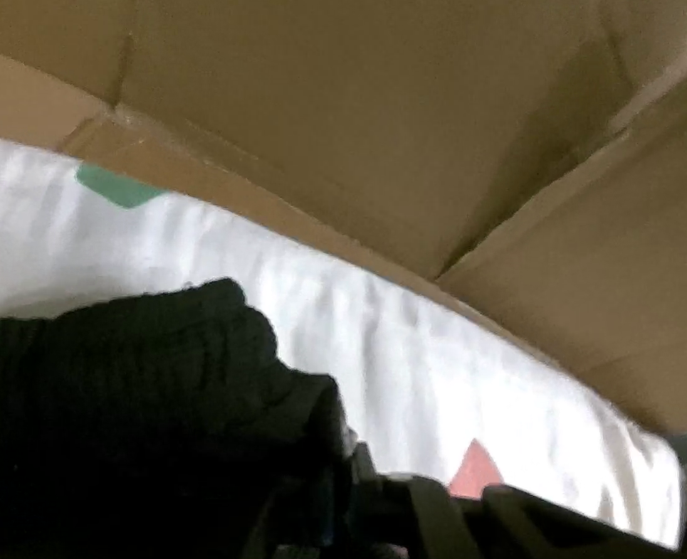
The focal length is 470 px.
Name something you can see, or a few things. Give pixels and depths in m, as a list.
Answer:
- flattened cardboard box [370,93]: 0.191 m

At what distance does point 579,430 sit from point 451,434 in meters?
0.09

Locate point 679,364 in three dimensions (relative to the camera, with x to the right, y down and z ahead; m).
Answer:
(0.205, 0.044, 0.222)

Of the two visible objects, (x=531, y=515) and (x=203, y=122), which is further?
(x=203, y=122)

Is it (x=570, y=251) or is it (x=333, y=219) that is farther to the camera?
(x=333, y=219)

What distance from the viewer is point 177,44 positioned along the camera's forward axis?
7.82 inches

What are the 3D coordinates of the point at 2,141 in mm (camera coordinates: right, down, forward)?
(-164, -75, 173)

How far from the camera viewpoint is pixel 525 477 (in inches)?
8.09

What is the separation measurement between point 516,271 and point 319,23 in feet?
0.51

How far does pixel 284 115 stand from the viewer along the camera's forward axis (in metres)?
0.21

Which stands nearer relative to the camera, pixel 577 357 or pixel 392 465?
pixel 392 465

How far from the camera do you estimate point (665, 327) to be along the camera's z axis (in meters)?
0.21

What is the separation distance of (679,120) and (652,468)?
0.731 ft

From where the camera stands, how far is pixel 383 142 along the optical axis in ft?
0.68

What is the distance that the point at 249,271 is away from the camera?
199 millimetres

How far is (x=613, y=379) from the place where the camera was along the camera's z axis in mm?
259

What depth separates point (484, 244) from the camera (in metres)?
0.23

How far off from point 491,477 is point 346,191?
0.16m
